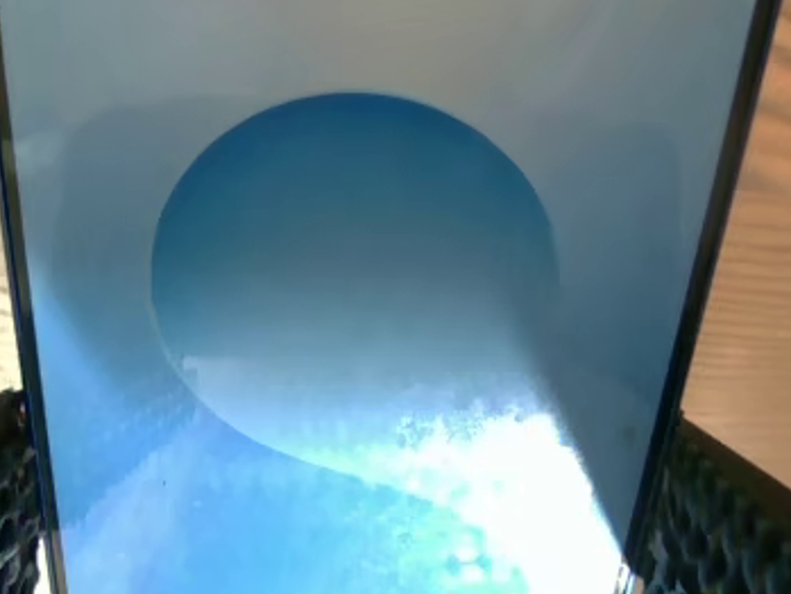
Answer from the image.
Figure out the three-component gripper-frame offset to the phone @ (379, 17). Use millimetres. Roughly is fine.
4mm to the right / 57mm up / 2mm back
